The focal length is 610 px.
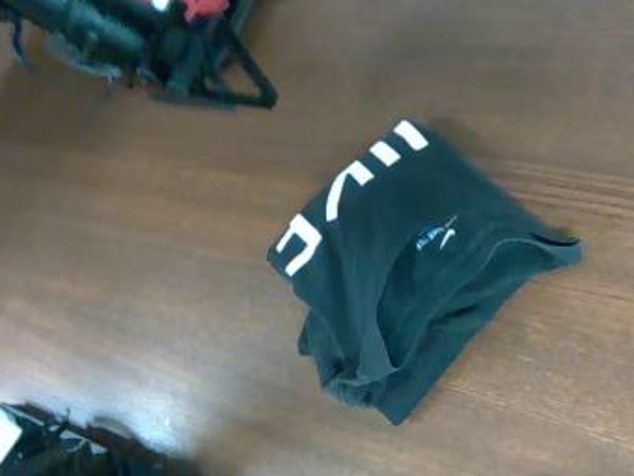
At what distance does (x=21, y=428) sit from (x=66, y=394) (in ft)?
0.747

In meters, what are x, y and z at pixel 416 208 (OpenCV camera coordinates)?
(0.084, -0.025, 0.501)

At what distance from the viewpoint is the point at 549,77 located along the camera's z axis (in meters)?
0.553

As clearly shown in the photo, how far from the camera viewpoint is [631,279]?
0.449 meters

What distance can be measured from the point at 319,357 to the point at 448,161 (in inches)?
8.13

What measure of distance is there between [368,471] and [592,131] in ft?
1.149

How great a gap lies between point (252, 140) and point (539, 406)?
0.431 meters

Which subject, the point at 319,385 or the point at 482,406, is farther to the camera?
the point at 319,385

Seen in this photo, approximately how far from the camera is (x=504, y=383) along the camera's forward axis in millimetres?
468

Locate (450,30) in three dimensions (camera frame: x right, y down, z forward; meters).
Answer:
(0.142, -0.219, 0.632)

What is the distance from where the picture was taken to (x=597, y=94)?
1.713 ft

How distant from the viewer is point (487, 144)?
558 millimetres

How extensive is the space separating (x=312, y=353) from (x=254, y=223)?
0.179 m

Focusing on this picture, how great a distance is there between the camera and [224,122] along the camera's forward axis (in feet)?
2.439

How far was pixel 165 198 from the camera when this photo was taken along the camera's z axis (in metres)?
0.741

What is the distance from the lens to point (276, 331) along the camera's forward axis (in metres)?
0.593

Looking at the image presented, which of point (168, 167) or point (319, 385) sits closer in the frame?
point (319, 385)

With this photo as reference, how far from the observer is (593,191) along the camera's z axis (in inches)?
19.31

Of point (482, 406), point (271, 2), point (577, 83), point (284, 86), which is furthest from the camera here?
point (271, 2)

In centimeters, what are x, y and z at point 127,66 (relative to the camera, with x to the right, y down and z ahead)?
(-13.8, -12.7, 46.7)

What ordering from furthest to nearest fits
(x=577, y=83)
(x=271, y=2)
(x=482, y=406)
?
(x=271, y=2)
(x=577, y=83)
(x=482, y=406)

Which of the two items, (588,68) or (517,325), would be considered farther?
(588,68)

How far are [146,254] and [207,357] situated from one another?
16.5 centimetres
